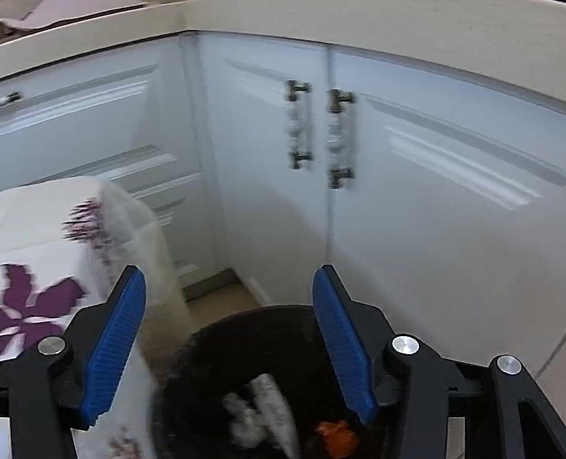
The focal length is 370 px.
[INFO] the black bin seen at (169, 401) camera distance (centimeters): 35.9
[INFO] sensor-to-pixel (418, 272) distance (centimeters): 40.1
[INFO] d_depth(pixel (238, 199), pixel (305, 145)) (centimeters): 30.9
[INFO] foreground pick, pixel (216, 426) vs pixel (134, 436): pixel (134, 436)
